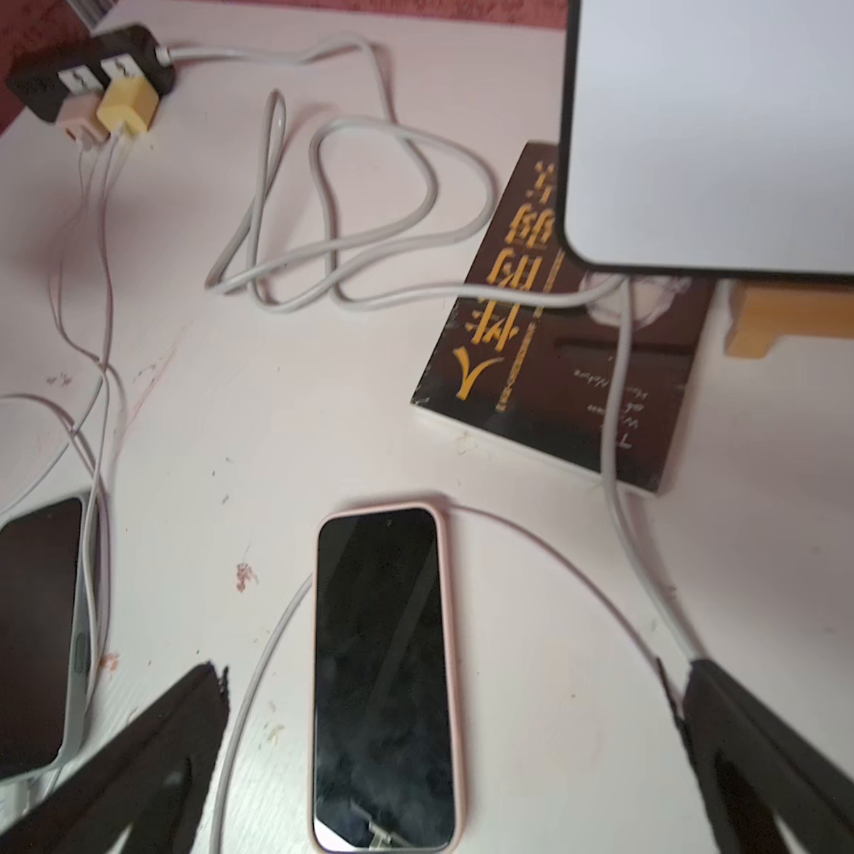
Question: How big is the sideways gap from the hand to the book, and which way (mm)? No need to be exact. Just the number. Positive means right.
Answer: 42

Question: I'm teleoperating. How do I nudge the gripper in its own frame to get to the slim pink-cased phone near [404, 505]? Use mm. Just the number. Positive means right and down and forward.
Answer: [-25, 77, 163]

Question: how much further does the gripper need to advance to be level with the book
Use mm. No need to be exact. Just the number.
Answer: 208

